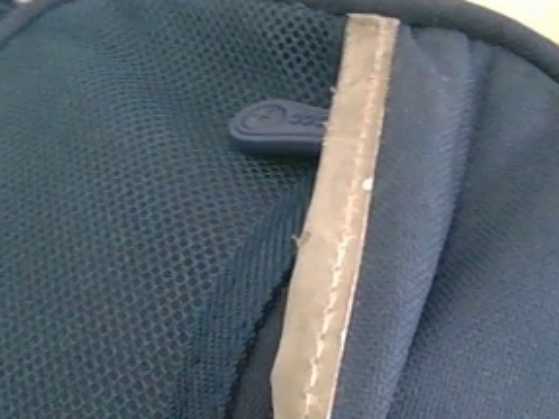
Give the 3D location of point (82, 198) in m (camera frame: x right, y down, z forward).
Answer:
(-0.034, -0.002, 0.135)

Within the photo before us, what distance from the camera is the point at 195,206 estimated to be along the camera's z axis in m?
0.128

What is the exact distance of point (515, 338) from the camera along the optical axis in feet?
0.330

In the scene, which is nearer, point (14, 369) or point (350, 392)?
point (350, 392)

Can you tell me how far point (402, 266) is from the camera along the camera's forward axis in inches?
3.84

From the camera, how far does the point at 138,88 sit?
142mm

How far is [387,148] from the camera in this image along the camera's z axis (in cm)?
10.7

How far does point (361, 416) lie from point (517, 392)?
24mm

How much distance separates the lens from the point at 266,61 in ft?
0.441

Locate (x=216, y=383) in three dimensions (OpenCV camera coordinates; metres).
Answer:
(-0.009, 0.026, 0.113)

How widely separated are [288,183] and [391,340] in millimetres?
40

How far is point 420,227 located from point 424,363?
1.8 cm

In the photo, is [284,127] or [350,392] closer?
[350,392]

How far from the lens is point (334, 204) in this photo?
0.338 ft

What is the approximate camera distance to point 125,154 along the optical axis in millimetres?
136

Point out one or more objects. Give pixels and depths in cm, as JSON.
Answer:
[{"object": "student bag", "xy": [57, 305], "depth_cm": 12.8}]
